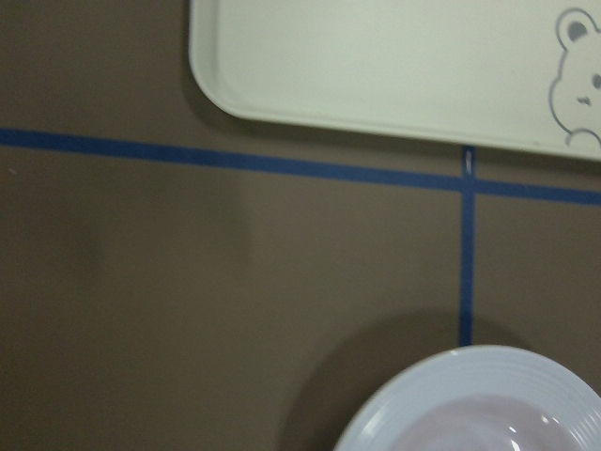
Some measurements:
the spot at <449, 65> depth from viewpoint (metres): 0.30
estimated depth of the spot at <519, 239> (metres): 0.30
depth to the spot at <307, 129> (metres): 0.29
viewer distance to the spot at <494, 55> (metres): 0.30
